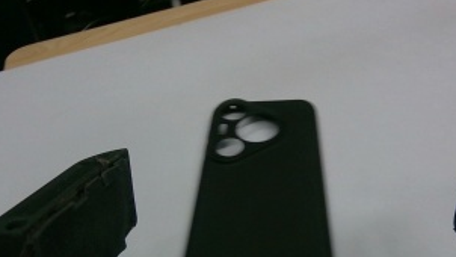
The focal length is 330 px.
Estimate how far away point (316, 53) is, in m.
0.310
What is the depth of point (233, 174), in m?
0.204
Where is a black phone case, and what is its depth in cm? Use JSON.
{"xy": [260, 212], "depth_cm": 18.4}
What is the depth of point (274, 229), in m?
0.176
